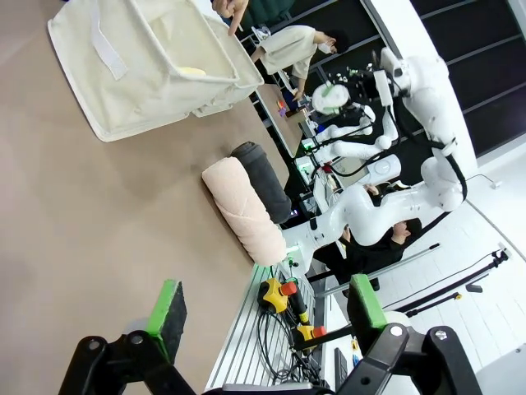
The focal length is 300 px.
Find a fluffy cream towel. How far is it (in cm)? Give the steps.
Pixel: (238, 202)
Edges: (216, 163), (275, 263)
Size in pixels = sqrt((275 - 216)^2 + (263 - 163)^2) = 116 px
Actual size ≈ 21.4 cm
Depth = focal length * actual size / size in pixels = 300 * 21.4 / 116 = 55.3 cm
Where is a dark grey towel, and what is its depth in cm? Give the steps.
Pixel: (249, 152)
Edges: (242, 144), (288, 218)
Size in pixels = sqrt((288 - 242)^2 + (218 - 144)^2) = 87 px
Actual size ≈ 20.6 cm
Depth = focal length * actual size / size in pixels = 300 * 20.6 / 87 = 71.0 cm
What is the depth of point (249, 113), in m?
1.03
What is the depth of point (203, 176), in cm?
52.3
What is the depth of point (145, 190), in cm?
38.0
